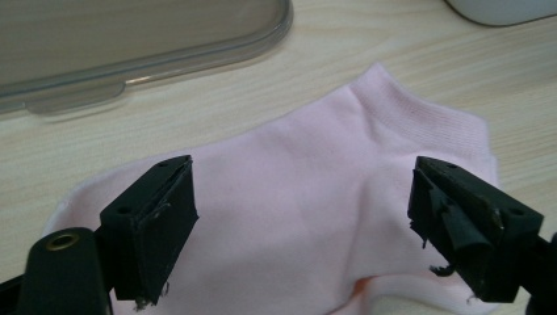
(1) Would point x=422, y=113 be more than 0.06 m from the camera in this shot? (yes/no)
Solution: Yes.
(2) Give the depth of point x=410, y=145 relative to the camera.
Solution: Approx. 0.140 m.
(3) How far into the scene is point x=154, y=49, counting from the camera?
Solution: Approx. 0.151 m.
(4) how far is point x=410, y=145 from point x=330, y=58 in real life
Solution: Approx. 0.064 m.
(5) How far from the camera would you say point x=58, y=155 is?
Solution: Approx. 0.128 m.
